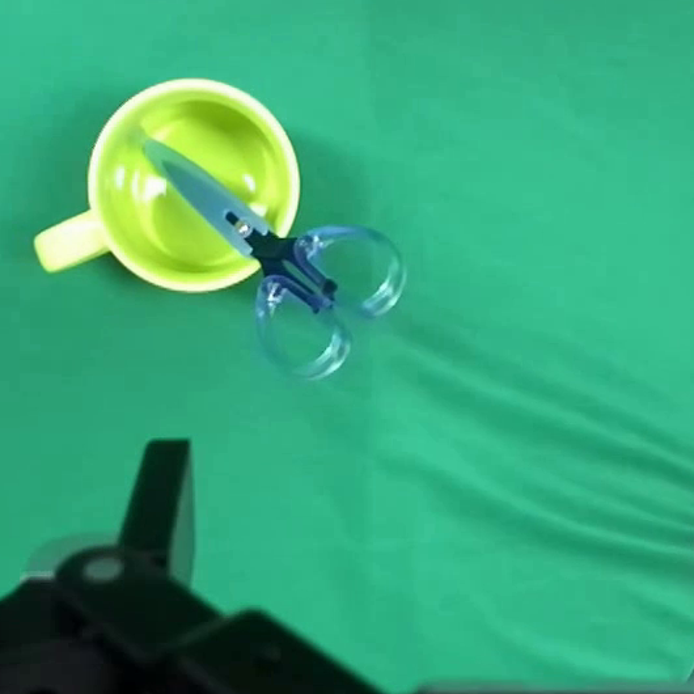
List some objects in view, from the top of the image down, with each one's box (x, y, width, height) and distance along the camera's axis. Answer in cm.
1. yellow-green cup: [34, 79, 266, 214]; 46.5 cm
2. blue scissors: [141, 135, 264, 245]; 36.9 cm

